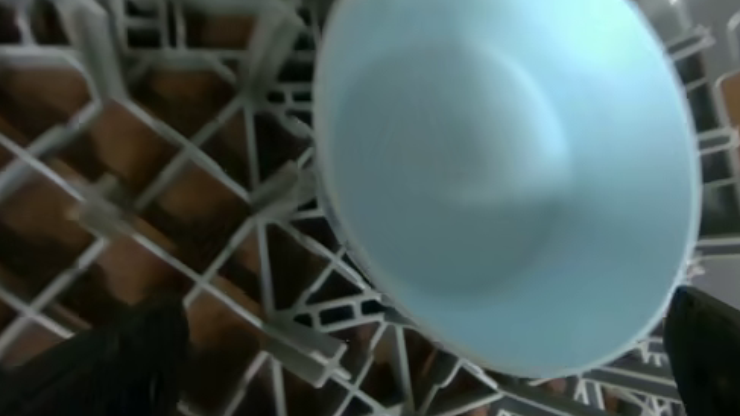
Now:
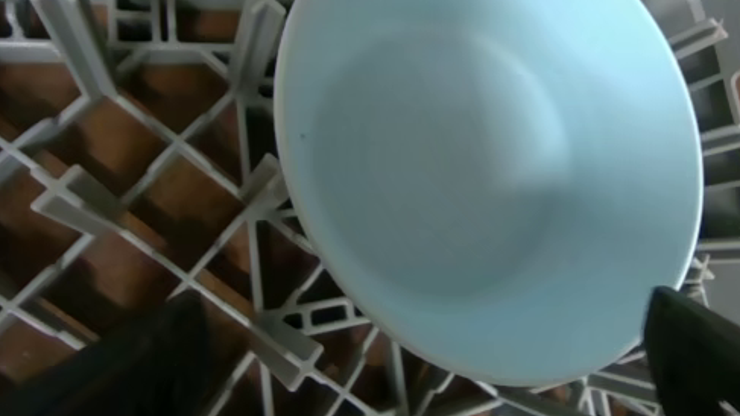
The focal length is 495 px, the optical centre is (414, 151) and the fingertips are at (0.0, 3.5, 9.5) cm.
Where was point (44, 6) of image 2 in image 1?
[74, 19]
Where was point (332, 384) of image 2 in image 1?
[343, 381]
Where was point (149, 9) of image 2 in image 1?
[157, 16]
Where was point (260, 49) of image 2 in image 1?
[273, 57]
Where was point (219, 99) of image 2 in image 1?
[226, 105]
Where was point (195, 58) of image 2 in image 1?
[203, 64]
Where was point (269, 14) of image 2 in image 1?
[288, 25]
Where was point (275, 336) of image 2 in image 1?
[290, 335]
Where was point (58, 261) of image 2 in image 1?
[73, 266]
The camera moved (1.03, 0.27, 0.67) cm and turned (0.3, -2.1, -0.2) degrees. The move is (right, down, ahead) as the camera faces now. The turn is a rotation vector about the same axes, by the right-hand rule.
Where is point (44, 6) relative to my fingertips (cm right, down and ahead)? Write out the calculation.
Match in image 1: (74, 19)
Lens distortion: small
Corrected for the turn = (74, 19) rotated by (-0.3, 2.1, 0.2) degrees = (101, 24)
Shift in x = 101 - 44 = 57 px
Pixels from centre = 101 - 414 = -313 px
Depth = (focal length × move right - pixels from centre × move ahead) / shift = (495 × 1.03 - (-313) × 0.67) / 57 = (509.85 - (-209.71)) / 57 = 719.56 / 57 = 12.6 cm
Right of the camera ≈ -9.6 cm
Down from the camera ≈ -3.7 cm
From the fingertips = (right, down, depth) - fingertips = (-9.6, -3.7, 12.6) - (0.0, 3.5, 9.5) = (-9.6, -7.2, 3.1) cm
Between the fingers? no
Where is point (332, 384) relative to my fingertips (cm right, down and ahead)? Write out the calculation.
Match in image 1: (343, 381)
Lens distortion: small
Corrected for the turn = (343, 381) rotated by (-0.3, 2.1, 0.2) degrees = (360, 383)
Shift in x = 360 - 332 = 28 px
Pixels from centre = 360 - 414 = -54 px
Depth = (focal length × move right - pixels from centre × move ahead) / shift = (495 × 1.03 - (-54) × 0.67) / 28 = (509.85 - (-36.18)) / 28 = 546.03 / 28 = 19.5 cm
Right of the camera = (x - centre x) × depth / focal length = (332 - 414) × 19.5 / 495 = -3.2 cm
Down from the camera = (y - centre y) × depth / focal length = (384 - 151) × 19.5 / 495 = 9.2 cm
From the fingertips = (right, down, depth) - fingertips = (-3.2, 9.2, 19.5) - (0.0, 3.5, 9.5) = (-3.2, 5.7, 10.0) cm
Between the fingers? no
